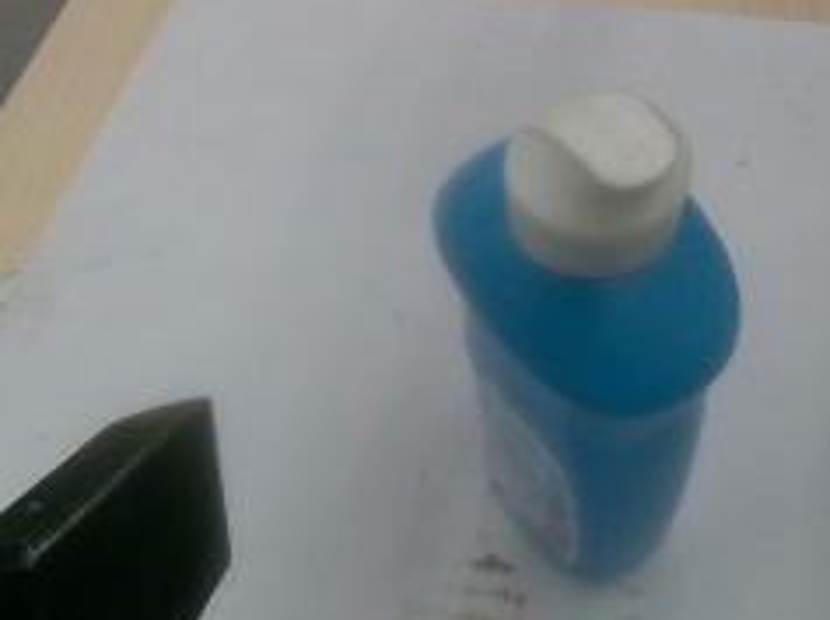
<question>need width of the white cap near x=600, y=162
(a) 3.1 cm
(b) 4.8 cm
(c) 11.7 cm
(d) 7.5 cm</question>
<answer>(a) 3.1 cm</answer>
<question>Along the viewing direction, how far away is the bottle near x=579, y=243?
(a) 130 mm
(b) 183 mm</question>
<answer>(a) 130 mm</answer>
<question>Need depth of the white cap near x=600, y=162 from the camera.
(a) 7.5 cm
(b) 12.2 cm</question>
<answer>(b) 12.2 cm</answer>
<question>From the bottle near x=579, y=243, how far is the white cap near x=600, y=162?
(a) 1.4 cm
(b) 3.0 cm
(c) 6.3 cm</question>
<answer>(a) 1.4 cm</answer>
